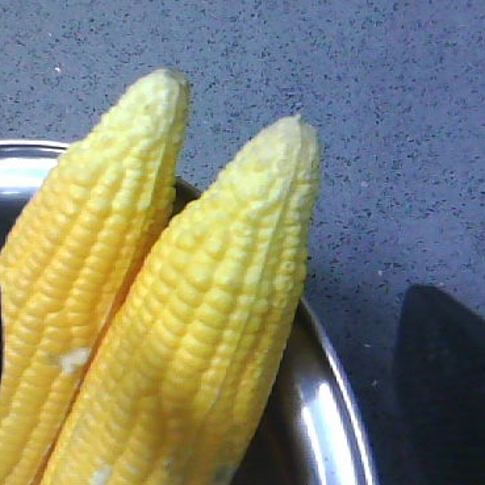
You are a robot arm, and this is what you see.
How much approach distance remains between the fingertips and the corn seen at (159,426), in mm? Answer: 30
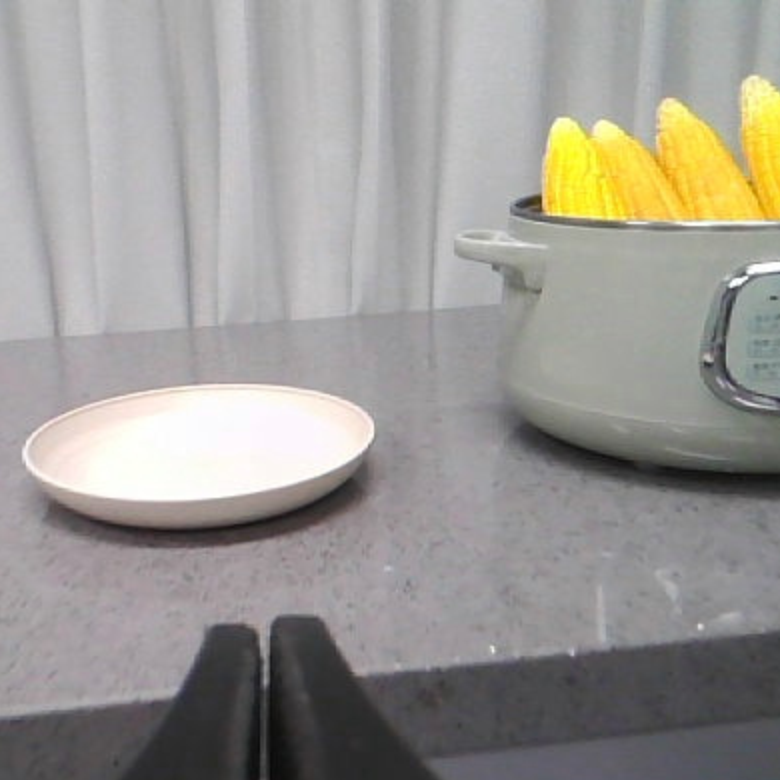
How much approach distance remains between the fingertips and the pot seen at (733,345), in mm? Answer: 348
